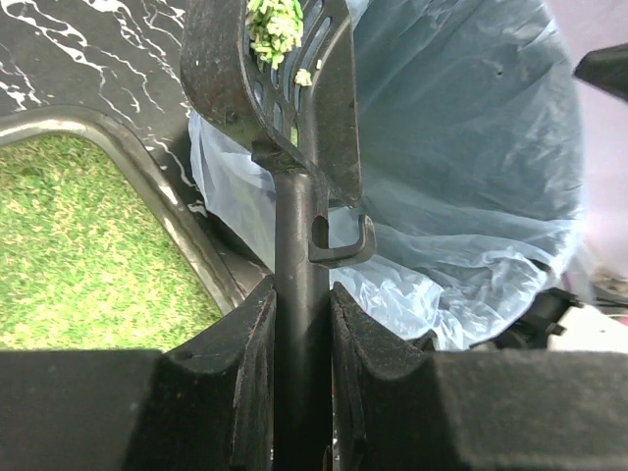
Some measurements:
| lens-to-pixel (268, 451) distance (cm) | 11.0 |
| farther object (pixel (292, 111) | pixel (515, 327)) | pixel (515, 327) |
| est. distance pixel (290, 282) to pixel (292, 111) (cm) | 8.1 |
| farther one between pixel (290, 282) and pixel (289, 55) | pixel (289, 55) |
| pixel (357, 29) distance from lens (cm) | 28.2 |
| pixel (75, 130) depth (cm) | 27.3 |
